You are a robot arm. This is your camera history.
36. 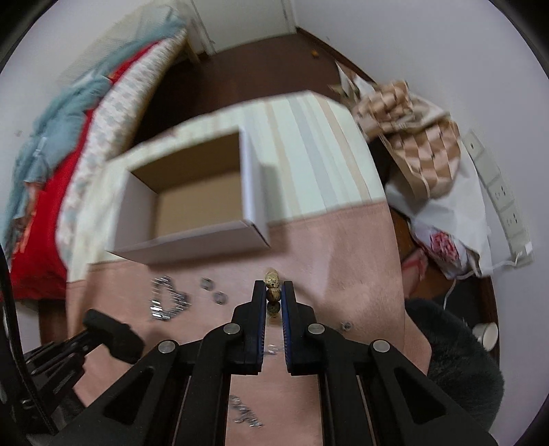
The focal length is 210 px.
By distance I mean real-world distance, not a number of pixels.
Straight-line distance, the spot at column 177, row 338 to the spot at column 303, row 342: 205 mm.
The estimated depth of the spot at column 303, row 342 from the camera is 72 mm.
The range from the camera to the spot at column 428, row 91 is 489 mm.
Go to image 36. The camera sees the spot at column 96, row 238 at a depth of 290 mm.
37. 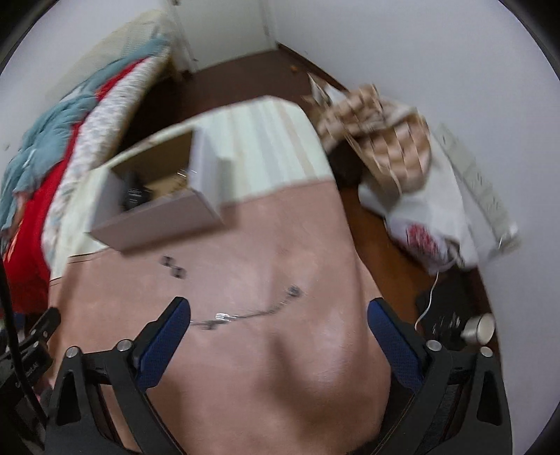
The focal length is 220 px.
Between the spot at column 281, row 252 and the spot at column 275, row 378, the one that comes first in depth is the spot at column 275, row 378.
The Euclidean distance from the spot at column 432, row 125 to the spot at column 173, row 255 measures 813 mm.
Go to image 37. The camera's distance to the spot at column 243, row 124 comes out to 325 mm.
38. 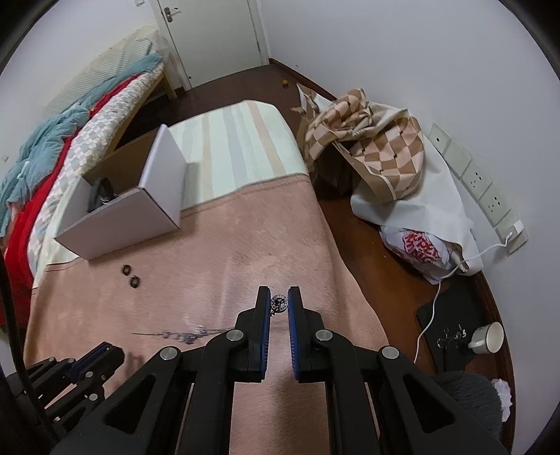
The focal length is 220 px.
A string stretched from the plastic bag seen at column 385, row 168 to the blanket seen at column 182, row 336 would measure 583 mm.
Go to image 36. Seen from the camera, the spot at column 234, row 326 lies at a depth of 76 mm.
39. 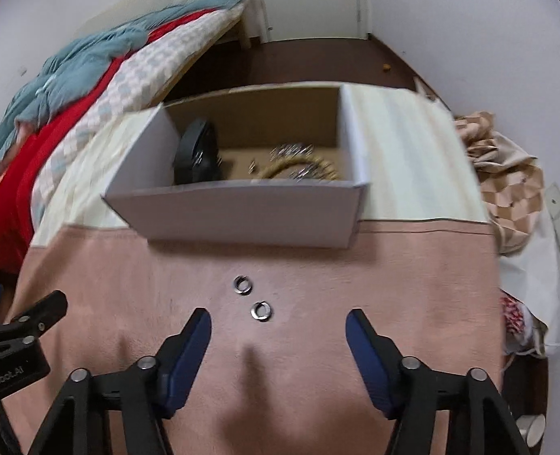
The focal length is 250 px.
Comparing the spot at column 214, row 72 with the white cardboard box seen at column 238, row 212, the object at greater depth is the spot at column 214, row 72.
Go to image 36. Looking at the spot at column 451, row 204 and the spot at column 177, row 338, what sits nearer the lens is the spot at column 177, row 338.
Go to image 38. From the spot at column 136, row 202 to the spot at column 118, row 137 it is 874 mm.
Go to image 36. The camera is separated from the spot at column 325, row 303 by 199 mm.
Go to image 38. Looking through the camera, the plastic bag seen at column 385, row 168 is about 514 mm away.
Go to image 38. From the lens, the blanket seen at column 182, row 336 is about 160 mm away.
